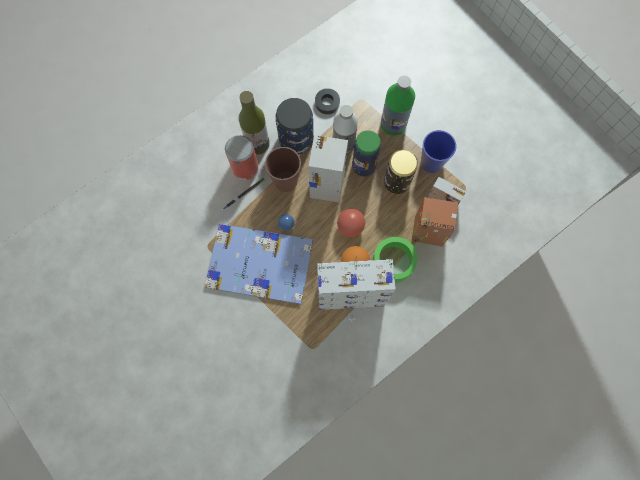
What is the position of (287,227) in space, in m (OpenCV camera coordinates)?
(-0.077, -0.030, 1.362)

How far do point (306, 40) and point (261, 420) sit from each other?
3.186ft

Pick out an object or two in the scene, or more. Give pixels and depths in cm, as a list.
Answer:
- box [446,191]: 133.5 cm

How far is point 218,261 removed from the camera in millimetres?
1361

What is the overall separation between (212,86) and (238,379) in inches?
57.45

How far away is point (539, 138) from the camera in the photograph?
1456 millimetres

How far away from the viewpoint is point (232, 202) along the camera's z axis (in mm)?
1405

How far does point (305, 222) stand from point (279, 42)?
1.310 meters

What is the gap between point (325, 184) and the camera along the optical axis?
130.9 centimetres

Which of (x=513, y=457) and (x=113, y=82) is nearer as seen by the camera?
(x=513, y=457)

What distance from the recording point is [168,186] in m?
1.424

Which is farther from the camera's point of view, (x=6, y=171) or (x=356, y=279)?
(x=6, y=171)

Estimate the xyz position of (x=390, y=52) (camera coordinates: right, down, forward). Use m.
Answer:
(0.187, -0.496, 1.525)

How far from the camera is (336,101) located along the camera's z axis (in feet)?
4.806

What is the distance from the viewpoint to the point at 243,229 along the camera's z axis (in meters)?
1.382

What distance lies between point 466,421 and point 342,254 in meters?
1.018

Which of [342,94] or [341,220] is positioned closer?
[341,220]

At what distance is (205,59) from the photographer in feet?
7.912
